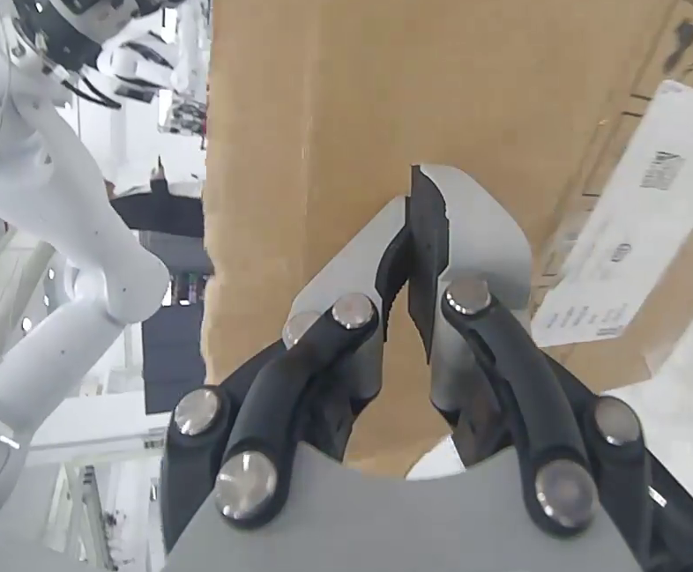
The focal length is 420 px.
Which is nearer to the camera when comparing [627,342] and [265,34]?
[265,34]

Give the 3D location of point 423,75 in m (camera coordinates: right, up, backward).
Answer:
(0.019, 0.055, -0.104)

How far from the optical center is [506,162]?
0.12 metres

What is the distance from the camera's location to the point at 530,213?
14.0 cm

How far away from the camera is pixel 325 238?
128 millimetres

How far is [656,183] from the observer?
0.15 m

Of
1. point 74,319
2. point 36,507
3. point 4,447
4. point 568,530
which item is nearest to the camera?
point 568,530

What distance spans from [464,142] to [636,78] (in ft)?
0.21

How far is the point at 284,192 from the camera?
0.395 ft

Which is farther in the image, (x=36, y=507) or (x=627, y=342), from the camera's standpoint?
(x=36, y=507)

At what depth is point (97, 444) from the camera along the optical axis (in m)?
5.62

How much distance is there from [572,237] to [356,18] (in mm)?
115

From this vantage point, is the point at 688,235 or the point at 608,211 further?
the point at 688,235

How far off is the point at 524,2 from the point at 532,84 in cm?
2.3

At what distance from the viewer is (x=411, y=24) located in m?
0.10

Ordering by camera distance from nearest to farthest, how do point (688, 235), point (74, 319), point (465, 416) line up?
point (465, 416), point (688, 235), point (74, 319)

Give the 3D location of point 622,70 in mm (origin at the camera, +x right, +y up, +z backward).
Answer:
(85, 66, -111)

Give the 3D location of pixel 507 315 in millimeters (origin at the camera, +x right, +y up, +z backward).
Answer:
(31, -6, -83)

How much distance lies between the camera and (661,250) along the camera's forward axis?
176 mm

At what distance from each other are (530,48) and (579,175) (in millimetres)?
53

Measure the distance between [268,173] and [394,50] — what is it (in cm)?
4.7

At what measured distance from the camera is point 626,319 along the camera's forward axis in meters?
0.21

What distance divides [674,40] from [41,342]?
27.83 inches
